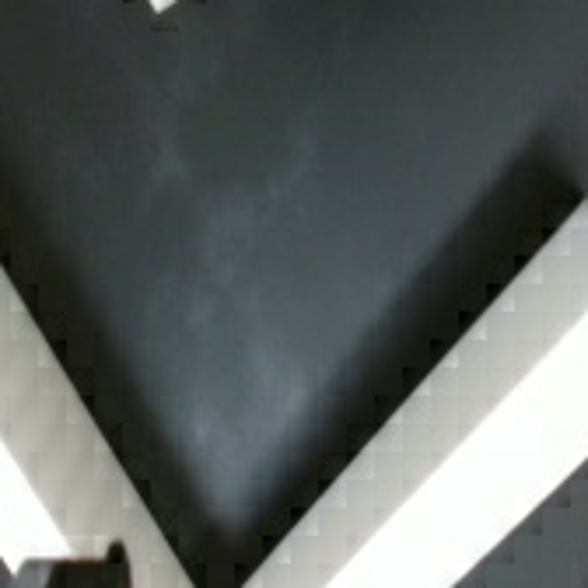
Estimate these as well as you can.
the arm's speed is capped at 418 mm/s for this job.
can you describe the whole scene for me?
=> it's a blurry close-up of a dark grey surface with faint cloudy, lighter patches. two pale bars slant in from the left and right and converge towards the bottom, with dark shadows along their edges. there's a small dark thing at the bottom left and a tiny white bit at the top.
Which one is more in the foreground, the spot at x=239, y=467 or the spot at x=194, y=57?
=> It looks like the spot at x=194, y=57 is nearer.
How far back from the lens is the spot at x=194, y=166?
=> Roughly 16.7 cm.
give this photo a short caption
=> close-up of pale bars over a dark surface
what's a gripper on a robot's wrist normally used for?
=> grabbing and holding things
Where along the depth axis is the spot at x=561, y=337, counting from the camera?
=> Approximately 13.4 cm.
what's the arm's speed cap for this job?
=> the speed cap is 418 mm/s.
